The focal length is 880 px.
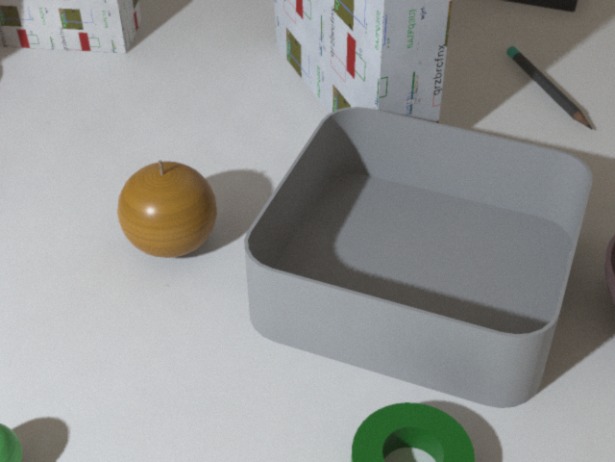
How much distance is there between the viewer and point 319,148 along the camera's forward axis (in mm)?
614

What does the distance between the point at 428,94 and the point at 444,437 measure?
26.9 centimetres

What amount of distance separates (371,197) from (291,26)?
0.639ft

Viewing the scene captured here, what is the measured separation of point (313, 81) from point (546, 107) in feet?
0.636

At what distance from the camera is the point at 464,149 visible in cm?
60.9

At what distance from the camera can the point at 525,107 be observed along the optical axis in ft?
2.388

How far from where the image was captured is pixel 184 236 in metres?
0.566

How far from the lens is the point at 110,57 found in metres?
0.790

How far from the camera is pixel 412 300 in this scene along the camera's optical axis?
562mm

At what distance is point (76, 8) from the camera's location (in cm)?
76.8

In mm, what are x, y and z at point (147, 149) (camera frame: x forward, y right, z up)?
(688, -124, 63)

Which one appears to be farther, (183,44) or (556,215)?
(183,44)

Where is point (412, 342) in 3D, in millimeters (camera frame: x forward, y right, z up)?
(494, 59, -62)

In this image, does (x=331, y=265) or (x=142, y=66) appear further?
(x=142, y=66)

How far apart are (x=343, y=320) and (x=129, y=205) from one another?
16.1cm

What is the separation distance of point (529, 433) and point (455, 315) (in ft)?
0.301

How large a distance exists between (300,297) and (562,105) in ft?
1.094

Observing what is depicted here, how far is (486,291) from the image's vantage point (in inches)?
22.37

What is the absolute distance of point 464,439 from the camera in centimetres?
46.6

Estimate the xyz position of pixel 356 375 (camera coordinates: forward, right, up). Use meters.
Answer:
(0.522, 0.029, -0.086)

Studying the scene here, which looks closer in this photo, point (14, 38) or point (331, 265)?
point (331, 265)
